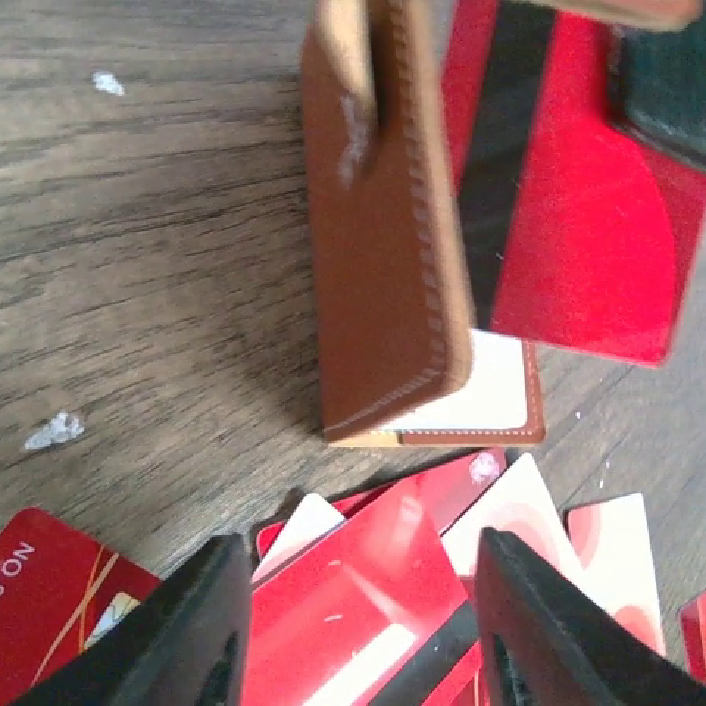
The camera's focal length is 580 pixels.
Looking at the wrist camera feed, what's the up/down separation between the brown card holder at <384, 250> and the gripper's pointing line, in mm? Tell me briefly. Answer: Around 47 mm up, I think.
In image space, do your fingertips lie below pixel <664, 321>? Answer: Yes.
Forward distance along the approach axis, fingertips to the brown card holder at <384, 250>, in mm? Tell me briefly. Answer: Something like 24 mm.
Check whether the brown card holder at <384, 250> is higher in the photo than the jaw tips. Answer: Yes.
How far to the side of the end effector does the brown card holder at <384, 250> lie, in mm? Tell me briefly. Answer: Just about 3 mm to the right.
